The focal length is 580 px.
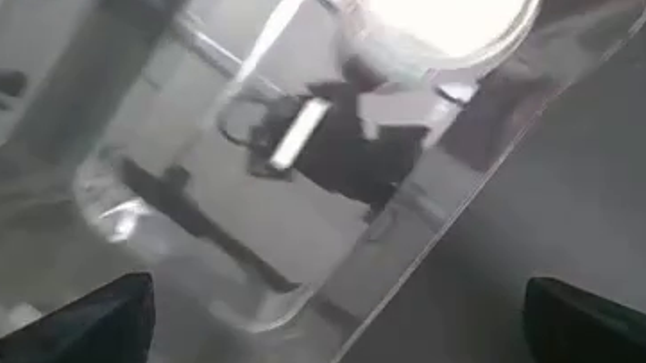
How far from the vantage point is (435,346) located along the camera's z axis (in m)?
0.328

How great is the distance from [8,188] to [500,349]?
0.291m

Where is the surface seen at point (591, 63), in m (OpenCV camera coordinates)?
(0.137, -0.061, 0.308)

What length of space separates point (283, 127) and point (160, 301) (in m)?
0.122

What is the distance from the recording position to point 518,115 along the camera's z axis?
311mm

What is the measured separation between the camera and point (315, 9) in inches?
11.96

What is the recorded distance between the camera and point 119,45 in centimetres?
30.6

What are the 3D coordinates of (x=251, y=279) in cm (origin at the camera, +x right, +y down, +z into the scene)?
(-4.1, 5.5, 32.3)

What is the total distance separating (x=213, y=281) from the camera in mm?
323

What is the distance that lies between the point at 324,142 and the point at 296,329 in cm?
10.7

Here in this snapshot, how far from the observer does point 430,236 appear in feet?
1.049

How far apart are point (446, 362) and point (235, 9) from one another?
8.88 inches

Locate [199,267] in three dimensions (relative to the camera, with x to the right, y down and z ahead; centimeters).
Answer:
(-7.0, 4.8, 32.2)

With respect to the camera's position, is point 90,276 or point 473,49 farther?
point 90,276

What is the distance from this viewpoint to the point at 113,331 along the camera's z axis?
84 mm

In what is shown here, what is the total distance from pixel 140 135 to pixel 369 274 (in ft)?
0.484

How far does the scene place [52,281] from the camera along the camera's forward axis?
1.062ft

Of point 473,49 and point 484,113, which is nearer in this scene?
point 473,49

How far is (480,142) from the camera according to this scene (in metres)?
0.313

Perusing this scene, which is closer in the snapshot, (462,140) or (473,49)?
(473,49)

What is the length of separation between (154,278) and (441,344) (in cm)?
16.6
